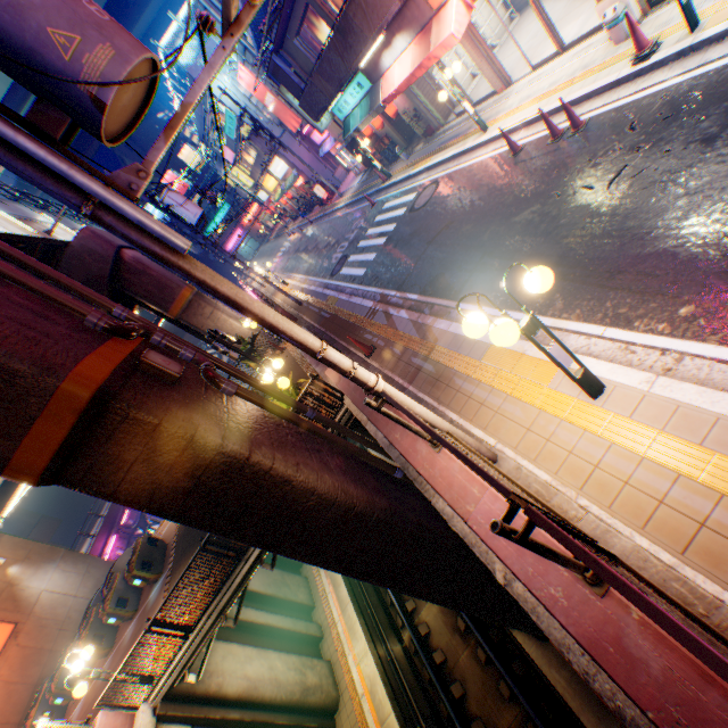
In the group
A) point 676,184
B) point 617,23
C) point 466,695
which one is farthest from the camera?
point 466,695

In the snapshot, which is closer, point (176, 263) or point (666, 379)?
point (176, 263)

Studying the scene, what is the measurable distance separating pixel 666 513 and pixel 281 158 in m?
33.6

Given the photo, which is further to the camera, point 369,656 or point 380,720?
point 369,656

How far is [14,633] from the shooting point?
16.5 meters

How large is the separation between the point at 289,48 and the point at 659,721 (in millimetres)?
23004

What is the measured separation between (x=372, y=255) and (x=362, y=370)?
39.6ft

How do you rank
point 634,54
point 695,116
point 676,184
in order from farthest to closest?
point 634,54 → point 695,116 → point 676,184

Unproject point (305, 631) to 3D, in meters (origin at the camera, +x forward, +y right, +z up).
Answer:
(14.20, -2.28, -10.45)

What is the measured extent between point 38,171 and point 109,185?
44cm

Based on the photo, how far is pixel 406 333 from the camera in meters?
9.22

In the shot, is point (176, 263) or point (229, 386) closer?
point (176, 263)

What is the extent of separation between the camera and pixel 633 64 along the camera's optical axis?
7.44 metres

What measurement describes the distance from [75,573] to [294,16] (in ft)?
97.9

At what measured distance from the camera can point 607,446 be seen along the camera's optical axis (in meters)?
4.22

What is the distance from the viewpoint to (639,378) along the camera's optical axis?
14.2 feet

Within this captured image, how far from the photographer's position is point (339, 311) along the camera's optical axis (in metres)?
14.2

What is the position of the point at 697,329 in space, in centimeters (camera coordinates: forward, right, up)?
(431, 396, 41)

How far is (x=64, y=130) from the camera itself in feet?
9.00

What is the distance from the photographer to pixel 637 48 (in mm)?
7273

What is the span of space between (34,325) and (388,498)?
5.75m

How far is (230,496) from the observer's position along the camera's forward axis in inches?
201

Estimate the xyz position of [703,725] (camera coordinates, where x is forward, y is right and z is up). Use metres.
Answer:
(2.11, 1.96, -2.09)
